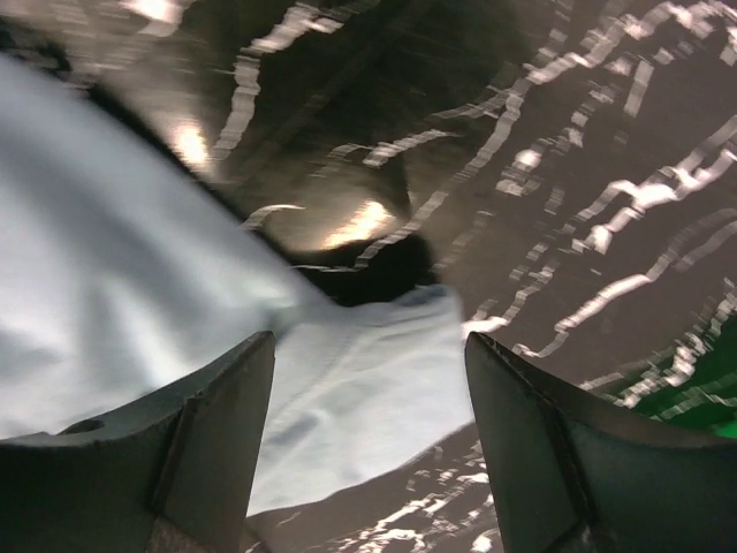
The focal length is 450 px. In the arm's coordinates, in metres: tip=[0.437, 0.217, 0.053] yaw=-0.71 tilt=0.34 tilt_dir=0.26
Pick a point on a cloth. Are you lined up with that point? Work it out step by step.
Cloth: pixel (134, 281)
Spot straight below the gripper: (347, 270)
Offset right in the picture ~ -0.070 m
Offset up in the picture ~ 0.023 m (as if seen from straight overhead; perspective puts the point's pixel below the landing spot)
Picture right, in the arm's axes = (cos(yaw), sin(yaw)) = (cos(-0.71), sin(-0.71)) = (0.758, -0.652)
Picture up, in the arm's axes = (-sin(yaw), cos(yaw)) = (0.652, 0.758)
Move = offset right * picture right + offset up * picture up = -0.070 * (0.758, -0.652) + 0.023 * (0.652, 0.758) = (-0.038, 0.063) m
Target = tip + move = (0.437, 0.217) + (-0.038, 0.063) = (0.399, 0.280) m
Length of the move = sqrt((-0.038)**2 + 0.063**2) = 0.074 m
Lined up (within 0.02 m)? 0.074 >= 0.02, so no
